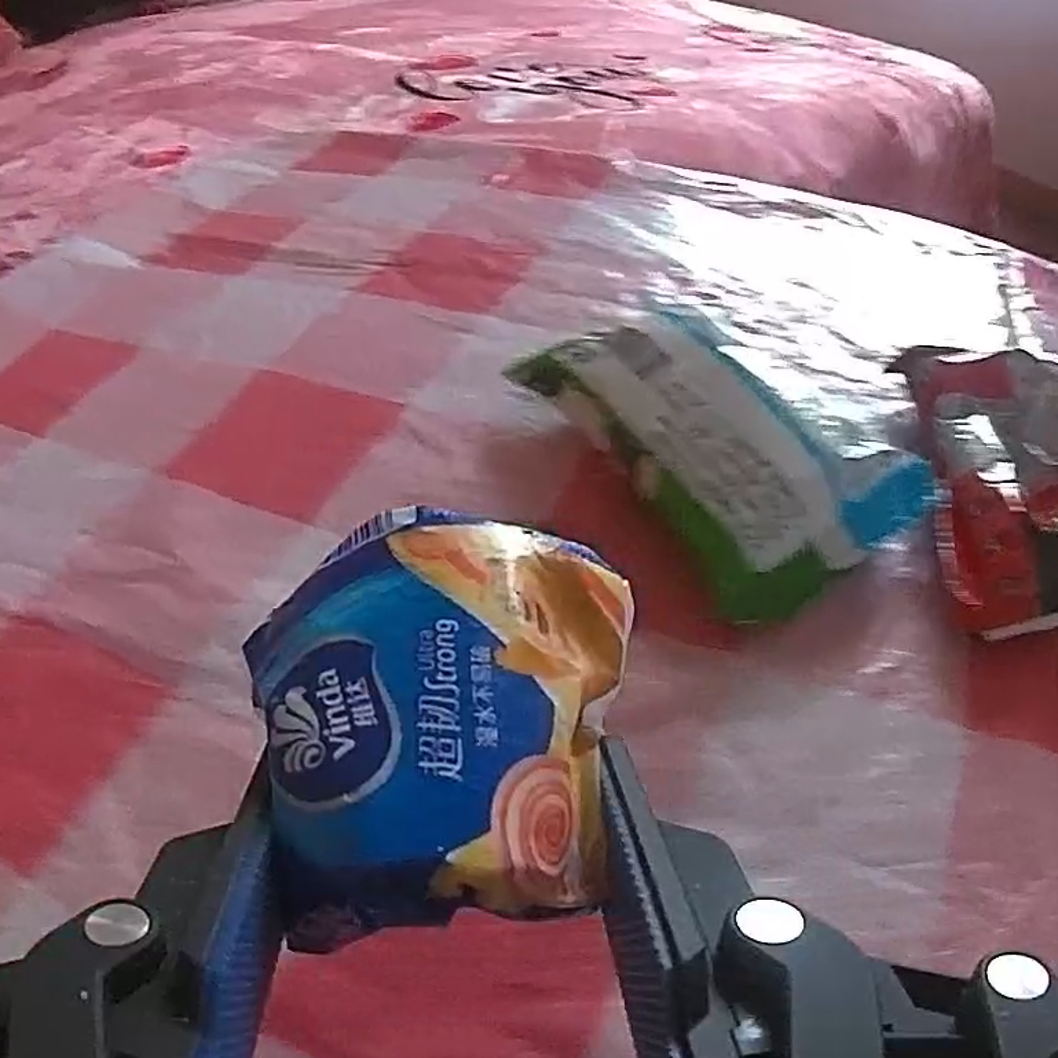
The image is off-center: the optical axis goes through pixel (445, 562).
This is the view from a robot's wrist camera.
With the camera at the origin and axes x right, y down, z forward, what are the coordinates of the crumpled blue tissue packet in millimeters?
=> (-2, 19, 96)
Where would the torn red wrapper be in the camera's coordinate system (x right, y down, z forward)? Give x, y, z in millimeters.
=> (154, -15, 185)
